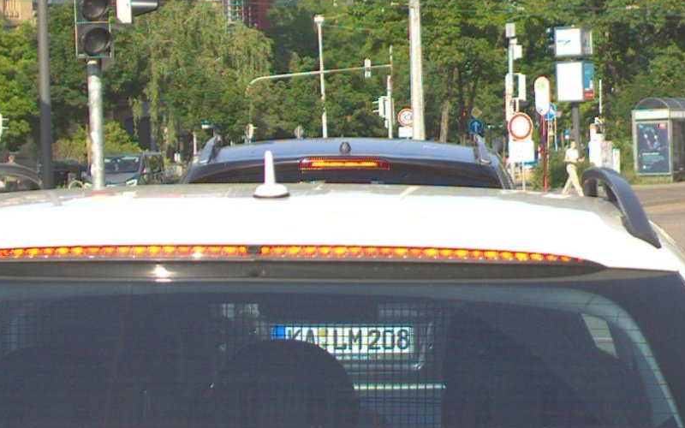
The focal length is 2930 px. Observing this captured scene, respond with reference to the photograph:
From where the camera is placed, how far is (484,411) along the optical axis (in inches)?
139

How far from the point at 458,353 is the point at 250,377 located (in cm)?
28

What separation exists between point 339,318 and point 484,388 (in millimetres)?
201

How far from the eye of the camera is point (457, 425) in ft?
11.7

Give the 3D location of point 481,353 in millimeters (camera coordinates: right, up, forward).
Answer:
(173, -173, 3638)

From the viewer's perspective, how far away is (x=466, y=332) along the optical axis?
3644mm

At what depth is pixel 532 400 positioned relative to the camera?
11.7 feet

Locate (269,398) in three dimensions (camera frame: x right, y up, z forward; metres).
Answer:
(-0.09, -0.22, 3.53)

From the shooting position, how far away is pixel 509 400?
3.55 metres

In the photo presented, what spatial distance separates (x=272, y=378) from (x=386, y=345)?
8.3 inches

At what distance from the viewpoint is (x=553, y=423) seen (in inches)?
141

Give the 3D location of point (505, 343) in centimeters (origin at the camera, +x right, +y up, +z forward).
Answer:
(20, -16, 366)

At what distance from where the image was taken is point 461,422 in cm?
354

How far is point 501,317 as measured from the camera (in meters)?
3.66

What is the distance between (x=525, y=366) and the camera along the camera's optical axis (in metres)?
3.64
